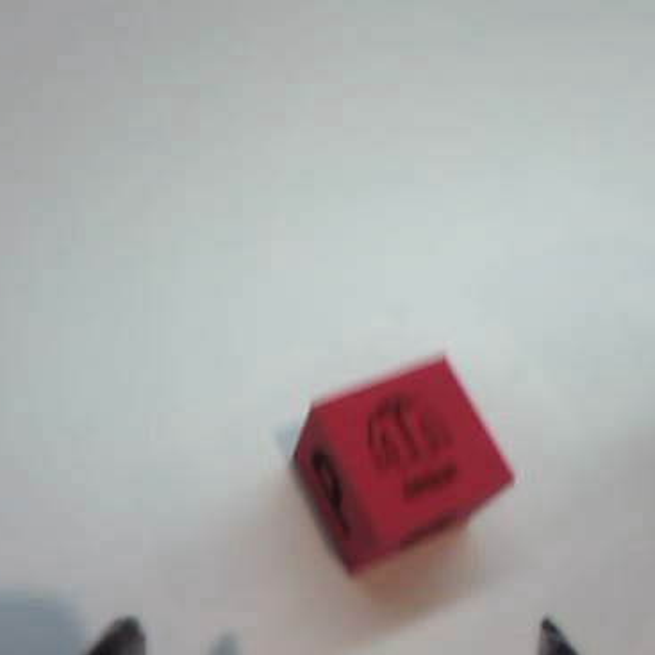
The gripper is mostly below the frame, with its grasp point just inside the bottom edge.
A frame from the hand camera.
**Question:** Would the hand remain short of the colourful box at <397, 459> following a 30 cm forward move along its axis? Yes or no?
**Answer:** no

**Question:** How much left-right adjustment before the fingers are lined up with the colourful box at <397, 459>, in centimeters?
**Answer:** 0.2 cm to the right

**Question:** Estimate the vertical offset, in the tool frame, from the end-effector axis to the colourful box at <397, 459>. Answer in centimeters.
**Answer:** 7.9 cm down

